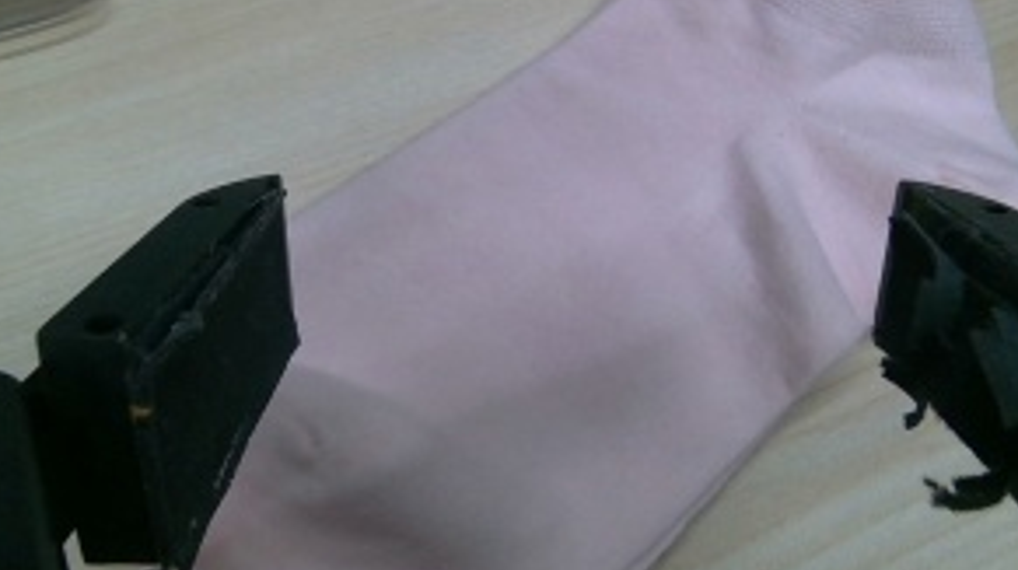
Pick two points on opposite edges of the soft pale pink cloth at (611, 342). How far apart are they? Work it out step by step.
Real size ≈ 8.3 cm
Edges: (446, 122), (716, 483)
Size in the image = √((716 - 446)² + (483 - 122)²) = 451 px
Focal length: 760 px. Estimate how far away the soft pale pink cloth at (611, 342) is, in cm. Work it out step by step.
Distance = focal length × real size / size in the image = 760 × 8.3 / 451 = 14.0 cm
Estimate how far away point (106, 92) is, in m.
0.149
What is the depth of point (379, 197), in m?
0.146
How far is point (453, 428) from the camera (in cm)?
13.2
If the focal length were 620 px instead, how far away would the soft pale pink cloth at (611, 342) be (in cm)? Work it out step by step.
Distance = focal length × real size / size in the image = 620 × 8.3 / 451 = 11.4 cm
